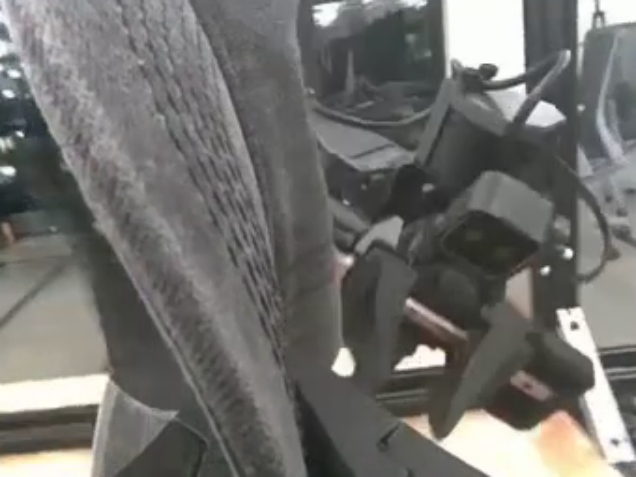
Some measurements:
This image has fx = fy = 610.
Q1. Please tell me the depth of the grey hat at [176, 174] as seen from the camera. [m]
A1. Roughly 0.072 meters

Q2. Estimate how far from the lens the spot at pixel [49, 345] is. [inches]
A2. Roughly 121.9 inches

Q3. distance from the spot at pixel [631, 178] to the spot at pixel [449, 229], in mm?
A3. Roughly 4134 millimeters

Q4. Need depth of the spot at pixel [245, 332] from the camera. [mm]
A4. Roughly 73 millimeters

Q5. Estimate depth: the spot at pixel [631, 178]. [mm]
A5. Roughly 4063 millimeters

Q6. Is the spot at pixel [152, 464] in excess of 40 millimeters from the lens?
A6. Yes

